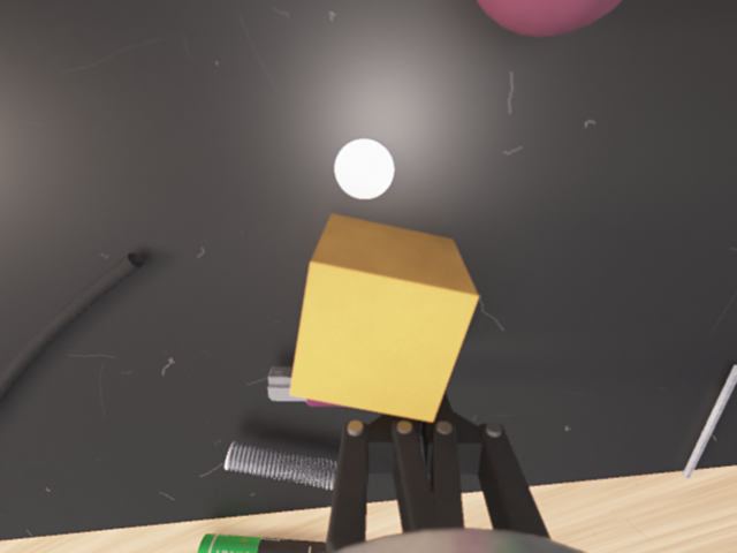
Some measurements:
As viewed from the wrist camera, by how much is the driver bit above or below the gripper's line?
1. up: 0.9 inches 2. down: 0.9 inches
2. down: 0.9 inches
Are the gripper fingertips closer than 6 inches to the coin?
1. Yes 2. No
1. Yes
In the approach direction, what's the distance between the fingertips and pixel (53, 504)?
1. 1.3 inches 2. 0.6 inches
2. 0.6 inches
